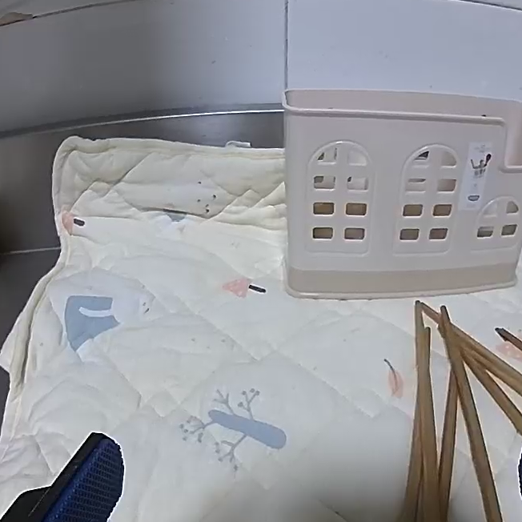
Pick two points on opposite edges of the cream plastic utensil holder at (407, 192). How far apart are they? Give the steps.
Actual size ≈ 15.5 cm
Edge pixels: (414, 93), (414, 295)
Size in pixels = 295 − 93 = 202 px
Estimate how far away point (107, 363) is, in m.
0.30
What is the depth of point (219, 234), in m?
0.41
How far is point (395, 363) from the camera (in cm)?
31.3
